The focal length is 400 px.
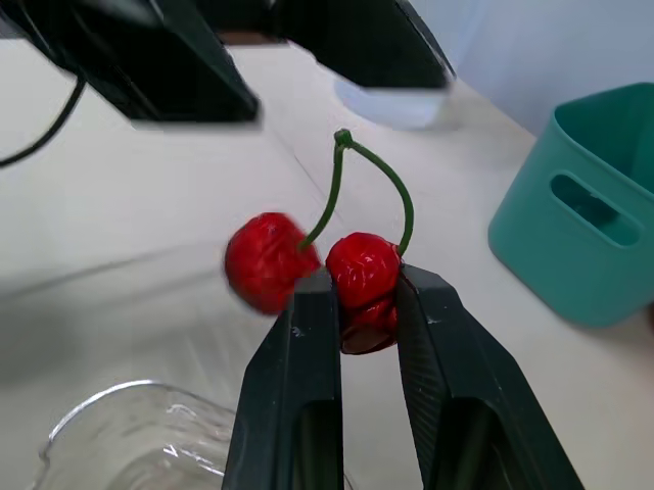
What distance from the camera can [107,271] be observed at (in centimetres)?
31.8

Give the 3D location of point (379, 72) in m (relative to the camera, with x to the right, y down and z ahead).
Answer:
(0.016, -0.051, 0.118)

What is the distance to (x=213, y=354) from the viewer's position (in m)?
0.290

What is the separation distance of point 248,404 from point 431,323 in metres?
0.033

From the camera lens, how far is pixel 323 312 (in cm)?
7.4

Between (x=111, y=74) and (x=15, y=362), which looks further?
(x=15, y=362)

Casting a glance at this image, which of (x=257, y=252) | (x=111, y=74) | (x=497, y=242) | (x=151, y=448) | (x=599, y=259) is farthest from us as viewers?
(x=497, y=242)

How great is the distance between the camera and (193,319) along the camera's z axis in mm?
305

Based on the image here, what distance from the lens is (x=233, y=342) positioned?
0.981ft

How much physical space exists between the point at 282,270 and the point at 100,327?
0.827 feet

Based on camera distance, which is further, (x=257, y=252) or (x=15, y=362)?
(x=15, y=362)

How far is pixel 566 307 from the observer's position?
1.182ft

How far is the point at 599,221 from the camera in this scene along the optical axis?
33.1 cm

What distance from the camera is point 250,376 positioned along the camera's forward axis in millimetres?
65

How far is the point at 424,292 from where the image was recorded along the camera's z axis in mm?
79

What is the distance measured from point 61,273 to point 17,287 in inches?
1.15

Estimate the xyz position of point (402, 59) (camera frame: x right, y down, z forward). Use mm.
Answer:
(21, -52, 111)

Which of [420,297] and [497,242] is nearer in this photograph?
[420,297]

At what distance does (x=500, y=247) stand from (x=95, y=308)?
1.186 feet

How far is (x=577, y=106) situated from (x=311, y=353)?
1.345 ft

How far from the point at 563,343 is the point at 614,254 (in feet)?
0.298

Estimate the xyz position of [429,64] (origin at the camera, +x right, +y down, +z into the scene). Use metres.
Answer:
(0.028, -0.049, 0.107)

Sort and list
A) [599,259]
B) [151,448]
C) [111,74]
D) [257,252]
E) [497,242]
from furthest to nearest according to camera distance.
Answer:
[497,242], [599,259], [151,448], [257,252], [111,74]
